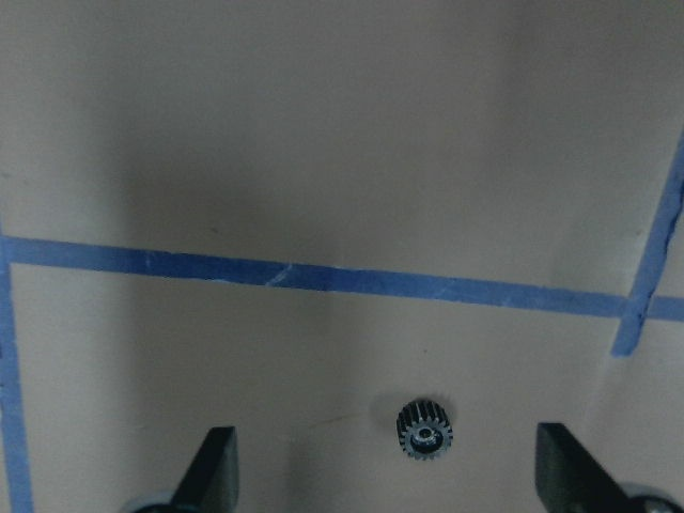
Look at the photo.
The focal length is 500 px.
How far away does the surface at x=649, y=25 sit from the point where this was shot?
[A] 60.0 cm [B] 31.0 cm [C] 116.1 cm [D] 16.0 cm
[D]
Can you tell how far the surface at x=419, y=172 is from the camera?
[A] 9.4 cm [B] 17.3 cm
[B]
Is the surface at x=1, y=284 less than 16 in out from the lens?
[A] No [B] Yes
[B]
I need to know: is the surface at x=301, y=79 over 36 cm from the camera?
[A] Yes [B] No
[B]
